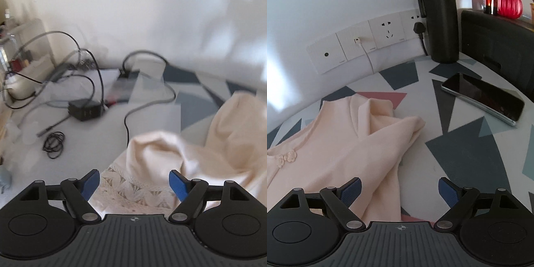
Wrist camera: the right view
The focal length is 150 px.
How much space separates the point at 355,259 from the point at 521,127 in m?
0.294

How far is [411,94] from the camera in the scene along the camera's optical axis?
312 millimetres

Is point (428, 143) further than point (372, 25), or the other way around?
point (372, 25)

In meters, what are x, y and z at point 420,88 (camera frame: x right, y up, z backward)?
(0.043, 0.099, -0.322)

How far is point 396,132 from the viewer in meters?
0.191

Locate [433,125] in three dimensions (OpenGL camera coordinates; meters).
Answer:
(0.055, 0.013, -0.250)

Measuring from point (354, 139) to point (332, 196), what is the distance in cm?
16.8

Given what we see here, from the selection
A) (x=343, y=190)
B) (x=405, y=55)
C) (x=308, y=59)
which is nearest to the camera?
(x=343, y=190)

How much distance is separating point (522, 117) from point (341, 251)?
12.62 inches

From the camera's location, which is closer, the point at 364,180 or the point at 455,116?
the point at 364,180

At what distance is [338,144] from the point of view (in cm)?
24.8

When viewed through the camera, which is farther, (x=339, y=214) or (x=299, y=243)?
(x=339, y=214)

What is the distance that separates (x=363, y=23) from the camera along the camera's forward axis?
12.21 inches

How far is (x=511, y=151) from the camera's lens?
189 millimetres

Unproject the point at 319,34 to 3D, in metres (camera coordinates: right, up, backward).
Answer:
(-0.200, 0.252, -0.286)

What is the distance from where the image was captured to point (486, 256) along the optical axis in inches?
1.28

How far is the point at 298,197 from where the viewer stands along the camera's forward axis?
0.072 meters

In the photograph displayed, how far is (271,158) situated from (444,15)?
52.7 cm

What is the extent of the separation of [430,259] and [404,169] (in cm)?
17.4

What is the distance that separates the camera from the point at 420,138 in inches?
9.38

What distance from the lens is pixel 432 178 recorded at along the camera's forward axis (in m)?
0.194

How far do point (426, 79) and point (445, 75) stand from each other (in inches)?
1.82

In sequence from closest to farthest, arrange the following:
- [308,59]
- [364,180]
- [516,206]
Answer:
[516,206], [364,180], [308,59]
